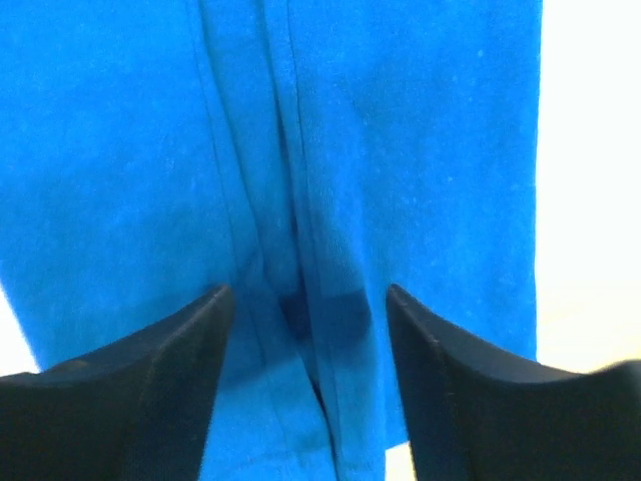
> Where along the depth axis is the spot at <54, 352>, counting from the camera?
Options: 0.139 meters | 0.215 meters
0.139 meters
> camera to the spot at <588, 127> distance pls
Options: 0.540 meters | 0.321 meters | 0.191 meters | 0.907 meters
0.191 meters
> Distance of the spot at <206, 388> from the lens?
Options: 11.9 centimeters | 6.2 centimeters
11.9 centimeters
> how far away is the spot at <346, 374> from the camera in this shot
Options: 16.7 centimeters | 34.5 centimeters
16.7 centimeters
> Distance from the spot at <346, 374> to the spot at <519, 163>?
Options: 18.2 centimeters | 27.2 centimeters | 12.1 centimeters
12.1 centimeters
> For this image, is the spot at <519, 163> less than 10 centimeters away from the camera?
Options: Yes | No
No
